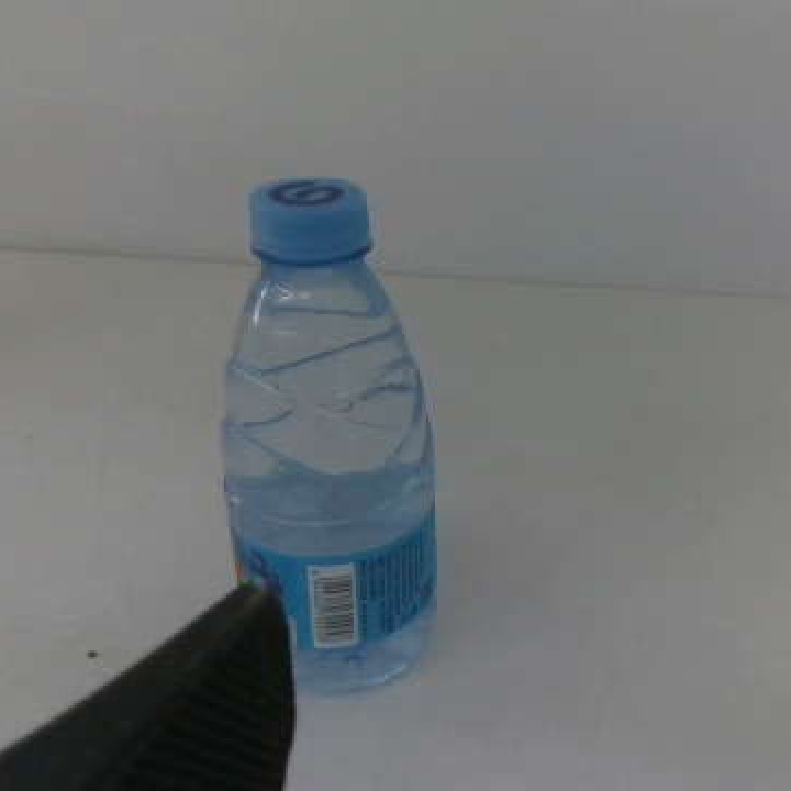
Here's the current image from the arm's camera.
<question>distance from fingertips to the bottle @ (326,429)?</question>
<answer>184 mm</answer>
